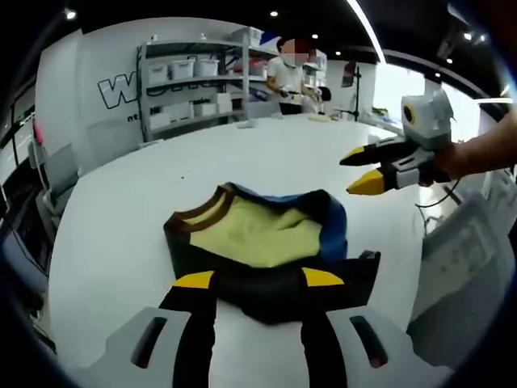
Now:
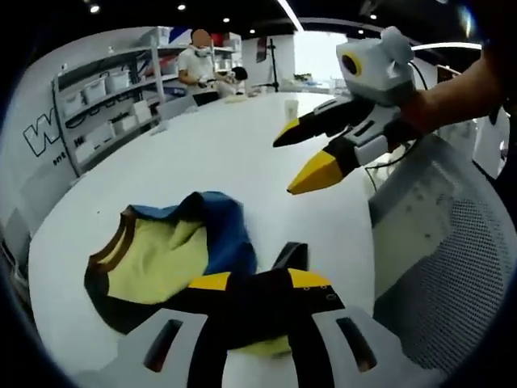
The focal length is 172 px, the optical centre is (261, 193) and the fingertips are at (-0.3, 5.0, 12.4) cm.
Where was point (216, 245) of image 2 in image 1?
[324, 237]
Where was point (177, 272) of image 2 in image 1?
[285, 248]
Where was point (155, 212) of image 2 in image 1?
[262, 195]
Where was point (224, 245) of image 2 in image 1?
[330, 238]
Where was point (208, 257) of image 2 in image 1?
[319, 244]
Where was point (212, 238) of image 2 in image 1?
[324, 229]
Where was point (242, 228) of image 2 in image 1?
[346, 229]
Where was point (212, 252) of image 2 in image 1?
[324, 240]
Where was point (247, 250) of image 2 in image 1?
[345, 247]
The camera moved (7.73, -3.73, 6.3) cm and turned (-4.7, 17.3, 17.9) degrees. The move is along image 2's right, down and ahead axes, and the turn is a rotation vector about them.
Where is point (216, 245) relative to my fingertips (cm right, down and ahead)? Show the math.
In image 1: (324, 237)
Lens distortion: too large to triangulate
Estimated depth ≈ 16.9 cm
Right of the camera ≈ -4.6 cm
Down from the camera ≈ 5.3 cm
From the fingertips = (right, down, depth) − fingertips = (-4.6, 5.3, 16.9) − (-0.3, 5.0, 12.4) = (-4.3, 0.3, 4.5) cm
Between the fingers? no
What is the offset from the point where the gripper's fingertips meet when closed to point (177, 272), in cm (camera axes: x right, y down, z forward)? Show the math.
In image 1: (285, 248)
Lens distortion: too large to triangulate
Estimated depth ≈ 15.4 cm
Right of the camera ≈ -9.0 cm
Down from the camera ≈ 8.3 cm
From the fingertips = (right, down, depth) − fingertips = (-9.0, 8.3, 15.4) − (-0.3, 5.0, 12.4) = (-8.7, 3.3, 3.0) cm
Between the fingers? no
